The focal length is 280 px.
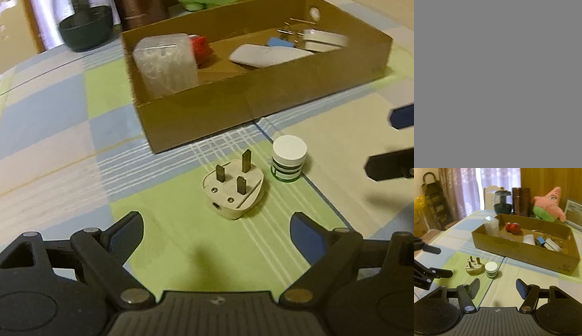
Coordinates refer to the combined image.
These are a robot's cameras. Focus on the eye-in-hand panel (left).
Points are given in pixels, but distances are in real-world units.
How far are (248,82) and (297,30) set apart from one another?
0.26 meters

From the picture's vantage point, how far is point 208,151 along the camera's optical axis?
0.28 metres

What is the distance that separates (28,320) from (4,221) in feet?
0.90

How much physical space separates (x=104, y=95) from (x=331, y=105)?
12.02 inches

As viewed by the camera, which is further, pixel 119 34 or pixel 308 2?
pixel 119 34

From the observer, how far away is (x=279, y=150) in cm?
23.5

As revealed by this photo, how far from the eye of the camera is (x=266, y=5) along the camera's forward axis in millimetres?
409

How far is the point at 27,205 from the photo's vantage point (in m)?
0.26

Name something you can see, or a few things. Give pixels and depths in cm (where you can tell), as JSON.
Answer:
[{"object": "clear plastic tub", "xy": [167, 64]}, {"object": "dark glass-topped pot", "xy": [83, 11]}, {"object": "wooden chair", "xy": [4, 19], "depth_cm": 80.8}, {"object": "cream three-pin plug", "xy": [233, 193], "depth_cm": 22.7}, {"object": "open cardboard box", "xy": [261, 105], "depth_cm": 28.6}]

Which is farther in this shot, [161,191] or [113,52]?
[113,52]

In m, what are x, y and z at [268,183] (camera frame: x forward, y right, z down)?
(0.252, 0.056, 0.014)

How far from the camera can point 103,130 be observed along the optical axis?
0.32 metres

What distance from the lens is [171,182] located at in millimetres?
263

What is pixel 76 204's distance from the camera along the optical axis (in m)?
0.26

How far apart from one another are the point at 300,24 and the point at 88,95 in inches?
15.30

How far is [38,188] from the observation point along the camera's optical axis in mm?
273

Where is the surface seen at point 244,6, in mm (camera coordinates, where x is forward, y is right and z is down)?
(401, 59, -262)

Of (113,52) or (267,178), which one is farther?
(113,52)
